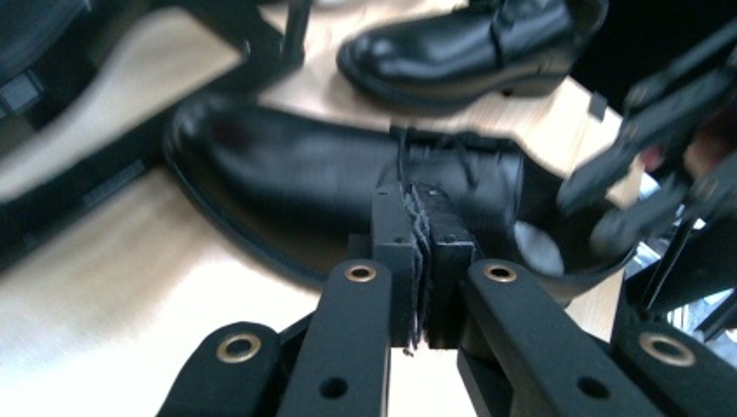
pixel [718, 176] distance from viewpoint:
0.168 meters
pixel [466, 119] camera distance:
0.366 meters
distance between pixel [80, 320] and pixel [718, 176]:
0.311 meters
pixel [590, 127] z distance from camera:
0.435 meters
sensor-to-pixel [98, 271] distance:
0.201 meters
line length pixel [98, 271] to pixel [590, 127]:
0.482 meters
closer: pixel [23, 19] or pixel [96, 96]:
pixel [23, 19]
